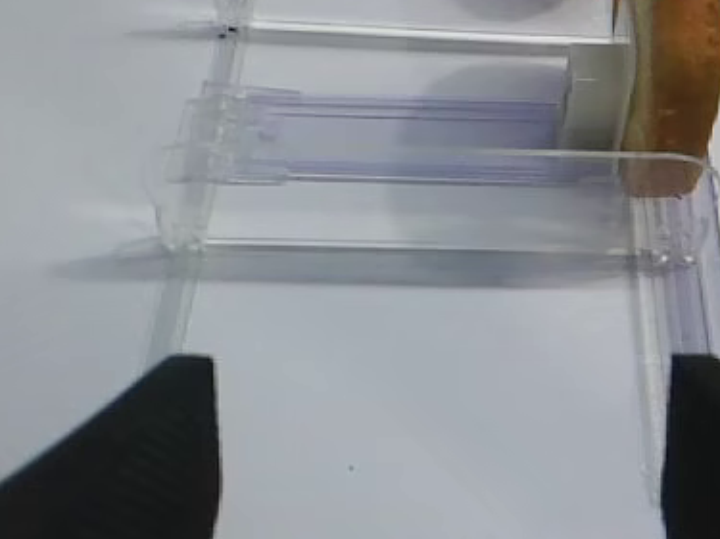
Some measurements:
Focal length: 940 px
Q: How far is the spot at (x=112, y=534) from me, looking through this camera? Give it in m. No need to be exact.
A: 0.09 m
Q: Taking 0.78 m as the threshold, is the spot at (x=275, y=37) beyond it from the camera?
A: nope
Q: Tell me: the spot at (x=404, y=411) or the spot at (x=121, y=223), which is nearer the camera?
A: the spot at (x=404, y=411)
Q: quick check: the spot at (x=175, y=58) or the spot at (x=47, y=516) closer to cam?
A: the spot at (x=47, y=516)
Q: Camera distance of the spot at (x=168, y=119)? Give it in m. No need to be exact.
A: 0.36 m
